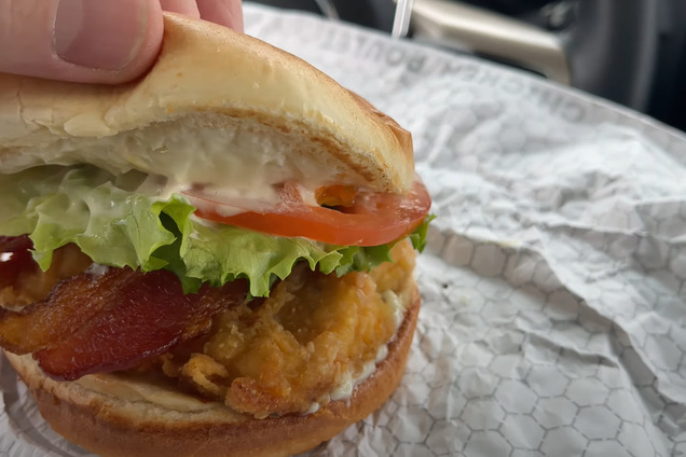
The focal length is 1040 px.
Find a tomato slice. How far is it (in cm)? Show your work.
Position in the image: (323, 220)
Opposite edges: (195, 211), (424, 216)
Size in pixels = √((424 - 195)² + (216 - 211)²) = 229 px
True size ≈ 5.2 cm
Distance = focal length · true size / size in pixels = 1040 · 5.2 / 229 = 23.6 cm
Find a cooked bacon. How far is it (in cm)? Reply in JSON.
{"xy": [108, 320], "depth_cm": 23.8}
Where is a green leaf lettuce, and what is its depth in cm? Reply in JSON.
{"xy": [132, 226], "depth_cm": 22.4}
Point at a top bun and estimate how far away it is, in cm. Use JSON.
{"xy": [178, 121], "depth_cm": 21.6}
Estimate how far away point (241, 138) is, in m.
0.220
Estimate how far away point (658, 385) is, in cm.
28.4
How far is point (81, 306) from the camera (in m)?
0.240
